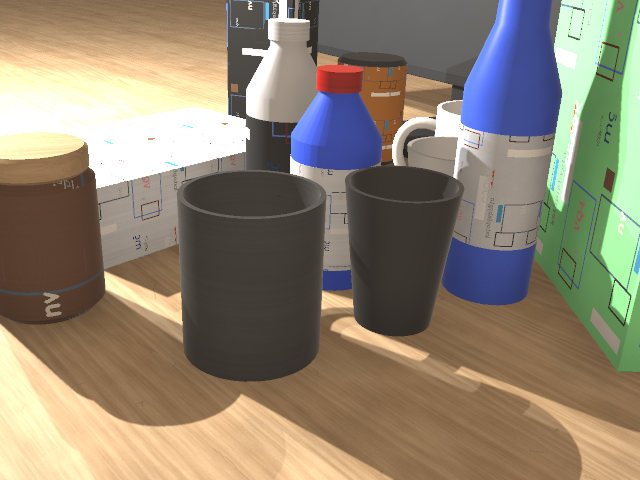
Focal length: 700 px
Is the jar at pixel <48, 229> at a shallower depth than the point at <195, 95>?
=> Yes
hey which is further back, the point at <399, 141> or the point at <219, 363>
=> The point at <399, 141>
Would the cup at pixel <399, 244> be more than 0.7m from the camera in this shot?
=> No
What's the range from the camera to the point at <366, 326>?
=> 0.428m
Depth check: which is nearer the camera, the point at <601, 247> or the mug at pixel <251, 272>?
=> The mug at pixel <251, 272>
